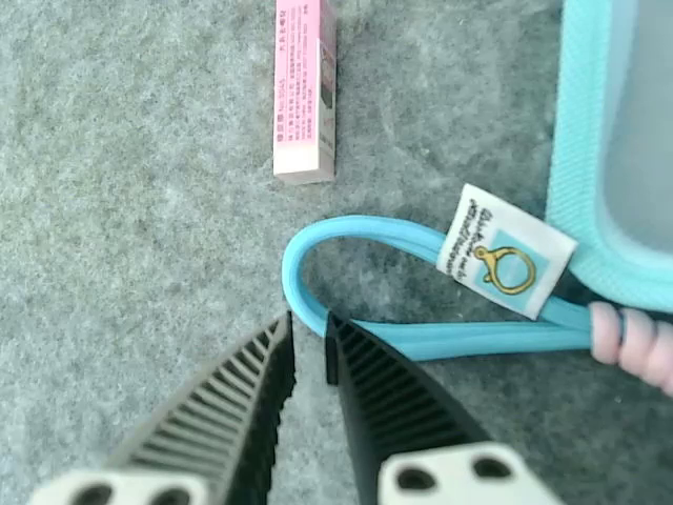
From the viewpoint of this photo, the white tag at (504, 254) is 11.7 centimetres away.
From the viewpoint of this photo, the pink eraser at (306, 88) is 14.0 centimetres away.
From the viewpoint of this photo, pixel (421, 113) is 14.2 centimetres away.
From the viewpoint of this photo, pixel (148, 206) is 17.3 centimetres away.
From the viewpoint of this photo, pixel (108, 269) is 17.7 centimetres away.
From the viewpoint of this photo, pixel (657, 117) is 12.2 centimetres away.
